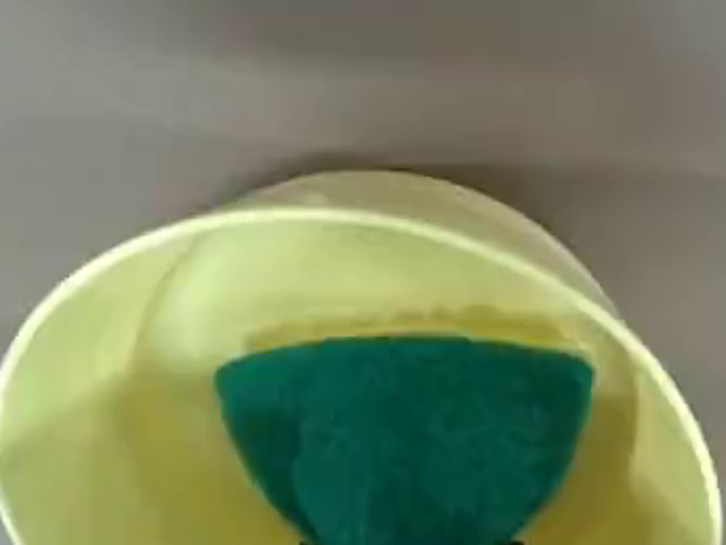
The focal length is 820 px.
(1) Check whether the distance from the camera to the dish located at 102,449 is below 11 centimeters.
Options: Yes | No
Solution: No
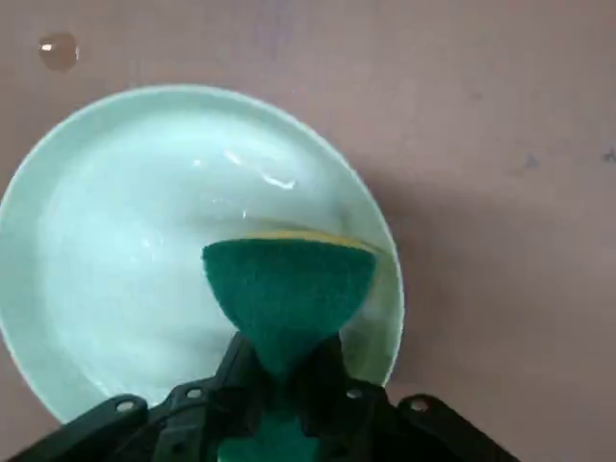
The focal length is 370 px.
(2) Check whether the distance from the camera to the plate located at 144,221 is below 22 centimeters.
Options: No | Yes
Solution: Yes
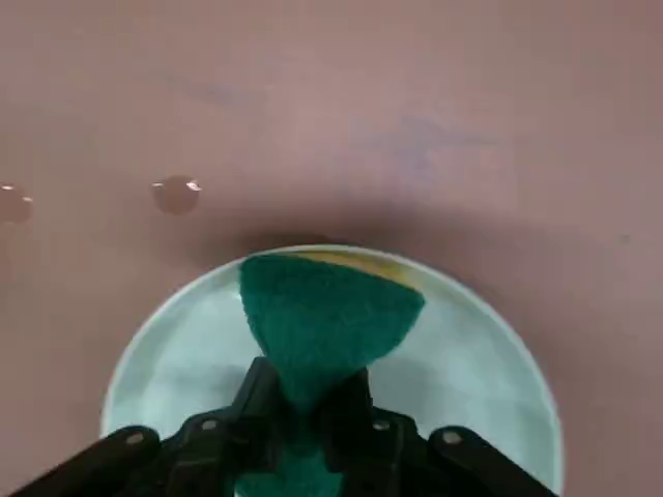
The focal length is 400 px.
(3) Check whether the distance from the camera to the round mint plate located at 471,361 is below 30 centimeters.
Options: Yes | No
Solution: Yes
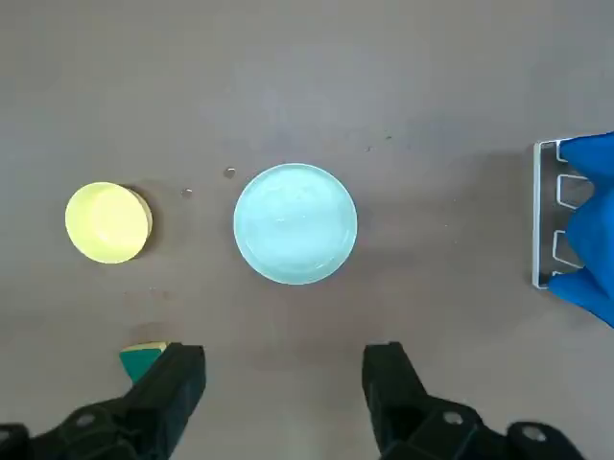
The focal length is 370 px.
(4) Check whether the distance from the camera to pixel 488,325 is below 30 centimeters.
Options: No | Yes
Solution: No
